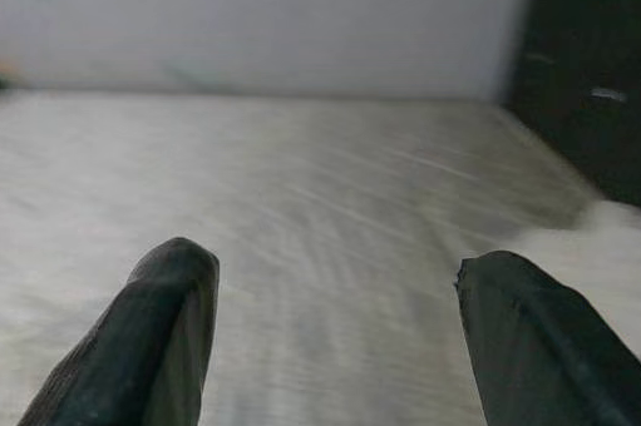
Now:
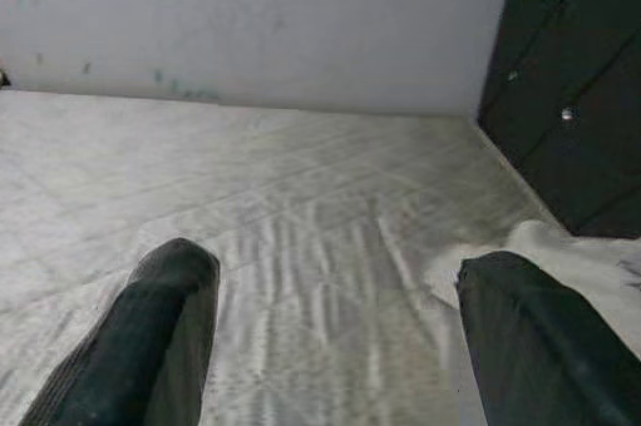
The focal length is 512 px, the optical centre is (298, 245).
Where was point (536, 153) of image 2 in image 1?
[568, 133]
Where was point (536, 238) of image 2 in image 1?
[616, 218]
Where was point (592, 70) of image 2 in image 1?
[633, 47]
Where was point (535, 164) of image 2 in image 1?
[568, 144]
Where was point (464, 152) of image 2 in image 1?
[491, 135]
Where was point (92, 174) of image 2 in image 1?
[123, 174]
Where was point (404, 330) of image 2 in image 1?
hidden
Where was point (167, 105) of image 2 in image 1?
[182, 100]
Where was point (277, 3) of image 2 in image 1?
out of view
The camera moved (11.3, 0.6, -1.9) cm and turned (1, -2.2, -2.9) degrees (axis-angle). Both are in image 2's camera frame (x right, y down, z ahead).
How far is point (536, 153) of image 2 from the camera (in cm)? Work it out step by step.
Same point in image 1: (568, 133)
Lens distortion: small
Corrected for the turn = (568, 133) rotated by (-1, 2.2, 2.9) degrees = (598, 155)
Disparity in x = 598 - 536 = 62 px
Pixels from centre = 598 - 298 = 300 px
Depth = (focal length * move right - pixels from centre * move ahead) / disparity = (512 * 11.3 - 300 * (-1.9)) / 62 = (5785.6 - (-570)) / 62 = 6355.6 / 62 = 102.5 cm
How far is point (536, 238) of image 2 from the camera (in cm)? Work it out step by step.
Same point in image 1: (616, 218)
Lens distortion: small
Corrected for the turn = (616, 218) rotated by (-1, 2.2, 2.9) degrees = (645, 243)
Disparity in x = 645 - 536 = 109 px
Pixels from centre = 645 - 298 = 347 px
Depth = (focal length * move right - pixels from centre * move ahead) / disparity = (512 * 11.3 - 347 * (-1.9)) / 109 = (5785.6 - (-659.3)) / 109 = 6444.9 / 109 = 59.1 cm
